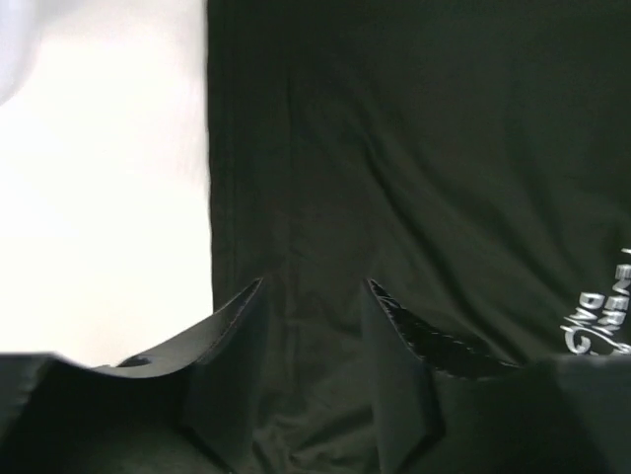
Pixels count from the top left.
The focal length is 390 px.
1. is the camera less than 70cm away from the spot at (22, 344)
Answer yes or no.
yes
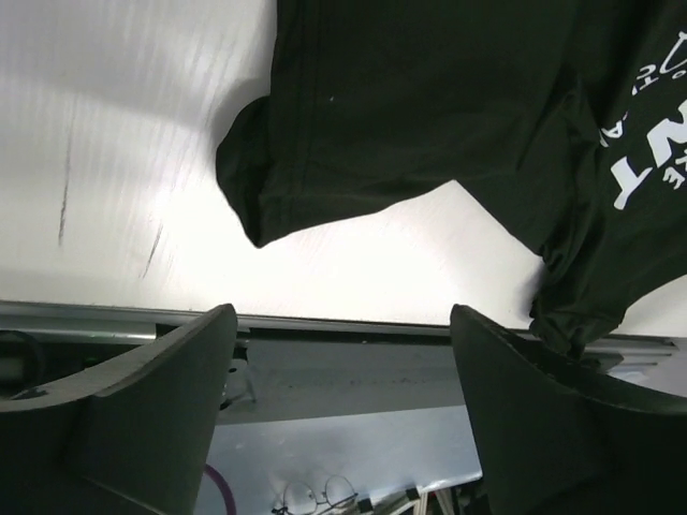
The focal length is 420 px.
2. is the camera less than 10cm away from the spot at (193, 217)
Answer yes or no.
no
